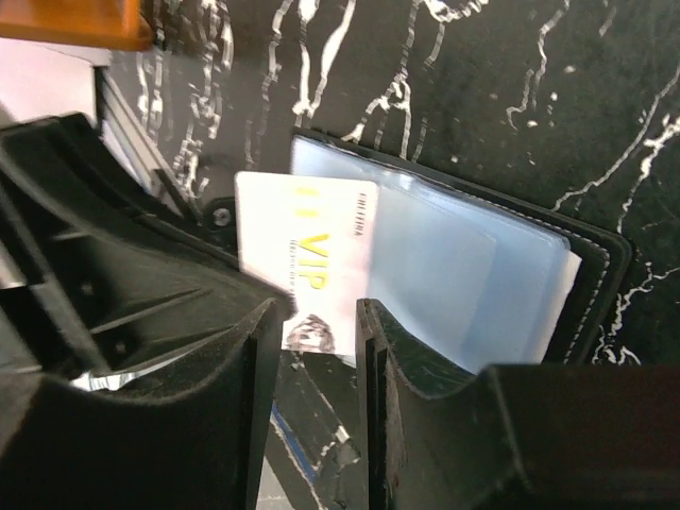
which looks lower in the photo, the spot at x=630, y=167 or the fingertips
The fingertips.
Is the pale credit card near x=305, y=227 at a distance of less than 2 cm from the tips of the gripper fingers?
No.
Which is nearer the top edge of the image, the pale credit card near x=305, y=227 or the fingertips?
The pale credit card near x=305, y=227.
